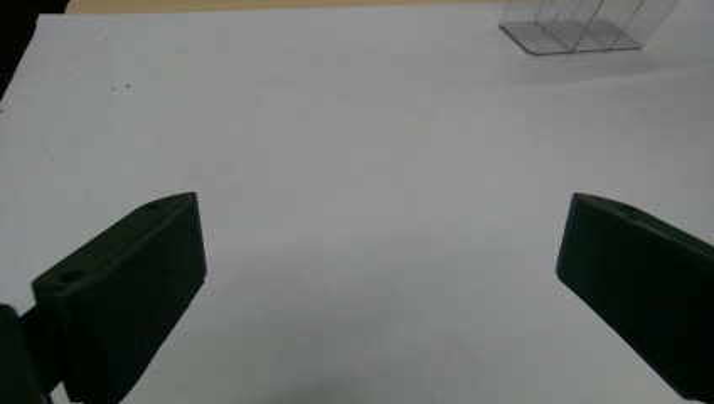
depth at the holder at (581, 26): 32.2 centimeters
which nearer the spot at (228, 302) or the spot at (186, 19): the spot at (228, 302)
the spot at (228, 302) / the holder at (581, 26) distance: 36.5 centimeters
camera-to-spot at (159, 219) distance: 7.5 centimeters
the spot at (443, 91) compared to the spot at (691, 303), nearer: the spot at (691, 303)
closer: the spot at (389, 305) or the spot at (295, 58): the spot at (389, 305)
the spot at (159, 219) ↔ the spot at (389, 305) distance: 10.5 centimeters
